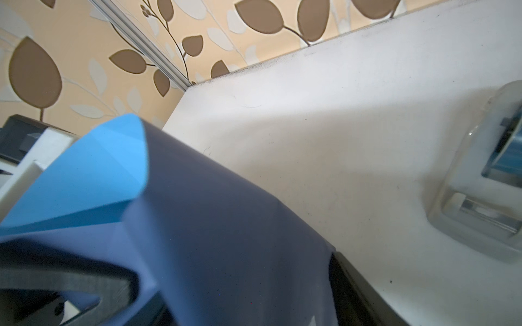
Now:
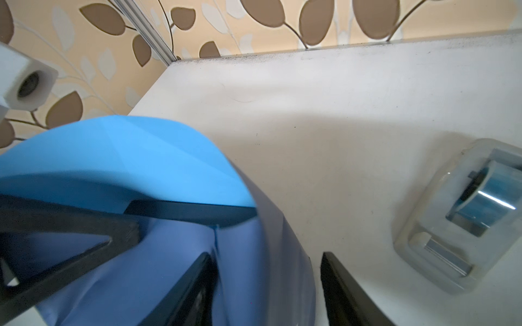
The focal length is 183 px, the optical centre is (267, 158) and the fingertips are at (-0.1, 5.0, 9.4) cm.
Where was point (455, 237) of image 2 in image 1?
[496, 194]
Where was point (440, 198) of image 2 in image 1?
[472, 156]
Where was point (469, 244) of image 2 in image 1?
[514, 199]
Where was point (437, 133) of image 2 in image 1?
[461, 93]
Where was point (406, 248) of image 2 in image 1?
[441, 216]
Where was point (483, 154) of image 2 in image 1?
[515, 98]
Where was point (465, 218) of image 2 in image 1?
[505, 171]
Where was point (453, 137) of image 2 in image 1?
[481, 93]
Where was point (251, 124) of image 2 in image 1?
[263, 126]
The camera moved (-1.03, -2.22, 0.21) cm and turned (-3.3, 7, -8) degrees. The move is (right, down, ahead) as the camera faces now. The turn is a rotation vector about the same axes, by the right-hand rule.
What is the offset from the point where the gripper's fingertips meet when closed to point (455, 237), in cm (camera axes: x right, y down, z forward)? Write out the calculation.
Same point in image 1: (496, 194)
Lens distortion: small, but non-square pixels can throw off triangulation
Depth by eye ≈ 14.5 cm
Right of the camera ≈ 15.0 cm
Down from the camera ≈ 5.9 cm
Offset = (right, down, depth) - fingertips = (15.0, 5.9, 14.5) - (-0.1, 5.0, 9.4) = (15.1, 0.9, 5.1) cm
Would closing now pinch that exact spot? no
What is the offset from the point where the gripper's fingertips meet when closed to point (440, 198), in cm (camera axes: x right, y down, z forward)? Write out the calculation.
Same point in image 1: (472, 156)
Lens distortion: small
With the camera's turn undone = (472, 156) rotated by (3.3, -7, 8) degrees = (426, 170)
Parallax in y = 170 - 198 = -28 px
Pixels from centre = 170 - 158 = 12 px
Depth = (focal length * move down - pixels from centre * move ahead) / parallax = (183 * (-2.22) - 12 * 0.21) / (-28) = (-406.26 - 2.52) / (-28) = -408.78 / (-28) = 14.6 cm
Right of the camera = (x - centre x) * depth / focal length = (440 - 267) * 14.6 / 183 = 13.8 cm
Down from the camera = (y - centre y) * depth / focal length = (198 - 158) * 14.6 / 183 = 3.2 cm
Offset = (right, down, depth) - fingertips = (13.8, 3.2, 14.6) - (-0.1, 5.0, 9.4) = (13.9, -1.8, 5.2) cm
Would closing now pinch that exact spot? no
